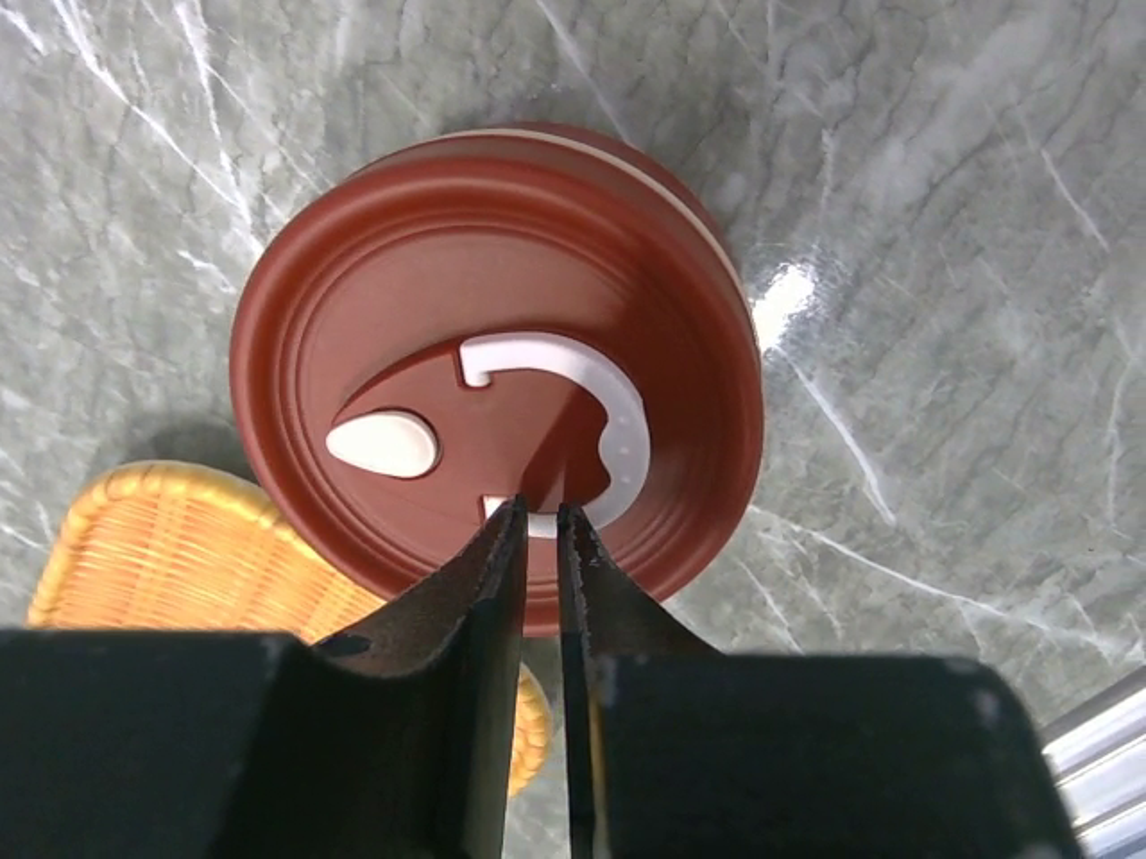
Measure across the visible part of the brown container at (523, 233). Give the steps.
Real size ≈ 10.7 cm
Edge pixels: (231, 361), (758, 361)
Size in pixels = 758 - 231 = 527 px
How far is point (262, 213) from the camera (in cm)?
20.3
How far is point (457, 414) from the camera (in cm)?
14.5
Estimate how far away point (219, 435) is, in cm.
24.6
